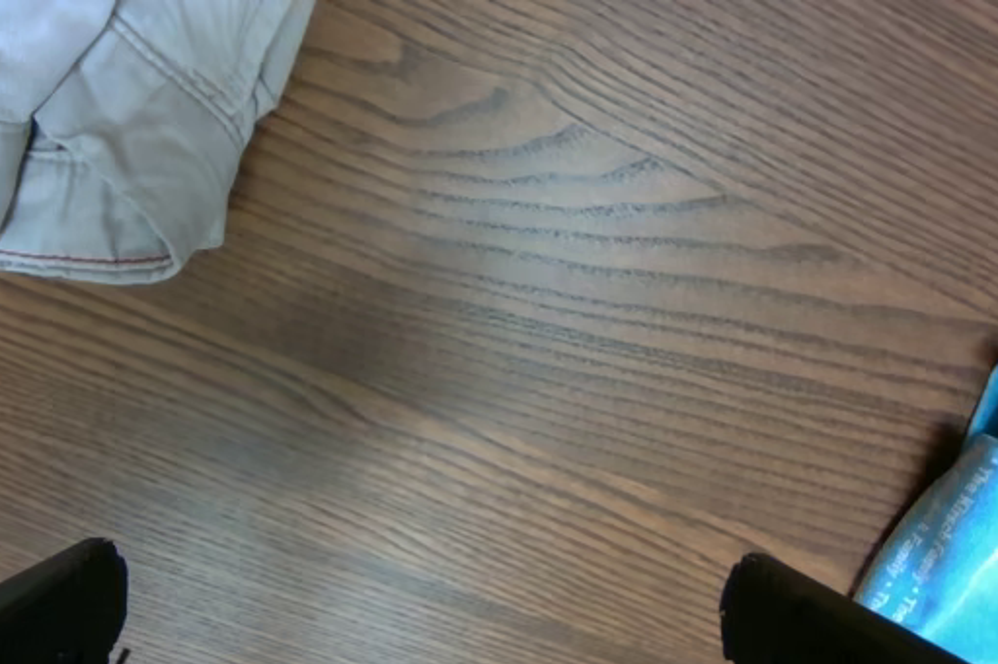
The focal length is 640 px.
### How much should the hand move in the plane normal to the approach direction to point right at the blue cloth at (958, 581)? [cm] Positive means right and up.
(22.3, -13.1)

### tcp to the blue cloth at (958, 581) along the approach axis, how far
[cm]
12.5

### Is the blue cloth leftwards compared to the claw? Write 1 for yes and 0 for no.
0

